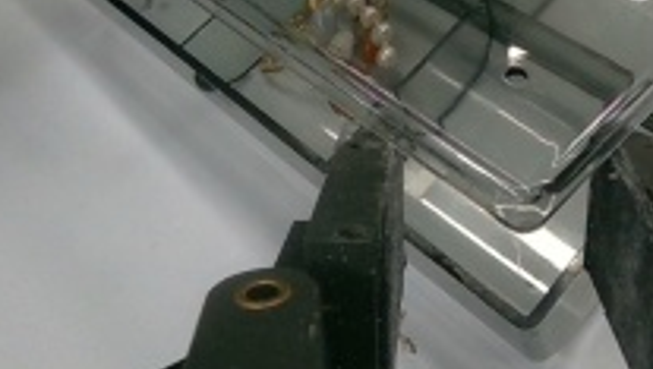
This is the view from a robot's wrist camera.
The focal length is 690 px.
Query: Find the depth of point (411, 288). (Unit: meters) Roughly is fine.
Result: approximately 0.16 meters
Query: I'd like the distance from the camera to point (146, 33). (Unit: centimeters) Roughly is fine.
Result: approximately 16 centimeters
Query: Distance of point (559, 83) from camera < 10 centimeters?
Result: no
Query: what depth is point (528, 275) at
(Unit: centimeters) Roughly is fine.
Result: approximately 15 centimeters
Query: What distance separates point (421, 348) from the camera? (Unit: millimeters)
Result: approximately 158 millimeters
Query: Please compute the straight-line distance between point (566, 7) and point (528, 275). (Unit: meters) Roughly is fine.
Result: approximately 0.08 meters
